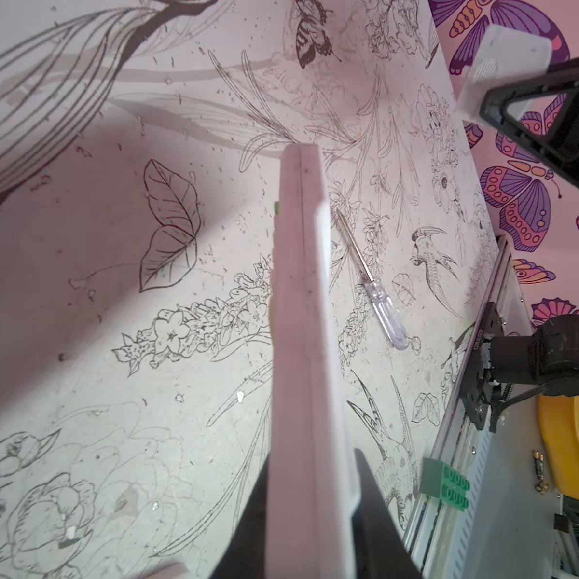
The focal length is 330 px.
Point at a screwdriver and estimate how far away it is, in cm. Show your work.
Position in the image: (386, 312)
Edge pixels: (335, 210), (404, 348)
Size in pixels = sqrt((404 - 335)^2 + (348 - 210)^2) = 154 px
True size: about 14.1 cm
Distance from the camera = focal length * true size / size in pixels = 330 * 14.1 / 154 = 30.2 cm
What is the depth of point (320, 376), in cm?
6.8
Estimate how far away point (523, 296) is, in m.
0.74
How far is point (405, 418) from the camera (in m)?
0.33
